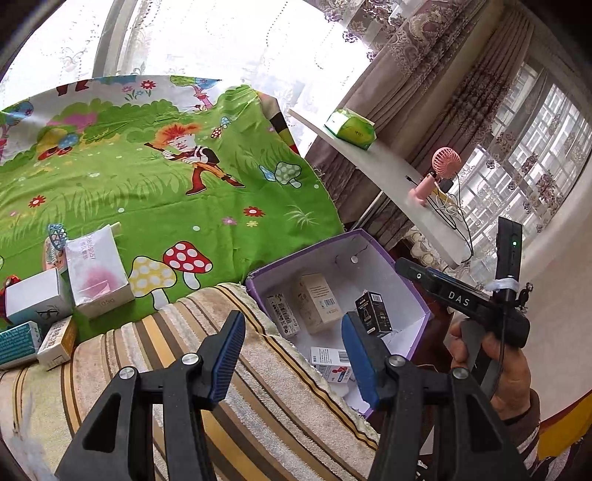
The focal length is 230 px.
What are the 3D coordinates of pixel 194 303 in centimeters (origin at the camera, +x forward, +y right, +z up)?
(18.9, -8.7, -4.3)

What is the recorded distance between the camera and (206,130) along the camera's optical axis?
45.2 cm

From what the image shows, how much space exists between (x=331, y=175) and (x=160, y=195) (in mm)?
987

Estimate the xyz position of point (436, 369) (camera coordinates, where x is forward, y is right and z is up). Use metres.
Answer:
(1.060, 0.876, -0.691)

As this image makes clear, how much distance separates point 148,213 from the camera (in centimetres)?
27.8

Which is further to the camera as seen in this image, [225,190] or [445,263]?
[445,263]

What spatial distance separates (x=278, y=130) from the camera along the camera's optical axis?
0.45 meters

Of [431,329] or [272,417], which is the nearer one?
[272,417]

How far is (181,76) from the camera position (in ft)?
1.49

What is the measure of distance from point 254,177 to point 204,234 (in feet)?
0.56

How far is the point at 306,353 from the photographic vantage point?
36.0cm

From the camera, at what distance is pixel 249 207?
0.38m

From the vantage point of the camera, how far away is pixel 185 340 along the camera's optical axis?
145mm

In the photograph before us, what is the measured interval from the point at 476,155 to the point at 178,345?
176.5 centimetres

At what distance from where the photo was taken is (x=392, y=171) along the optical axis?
2.087ft

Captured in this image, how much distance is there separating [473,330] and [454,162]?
499 mm

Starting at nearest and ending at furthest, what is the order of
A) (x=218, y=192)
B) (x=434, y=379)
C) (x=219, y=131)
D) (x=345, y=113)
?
(x=434, y=379) < (x=218, y=192) < (x=219, y=131) < (x=345, y=113)
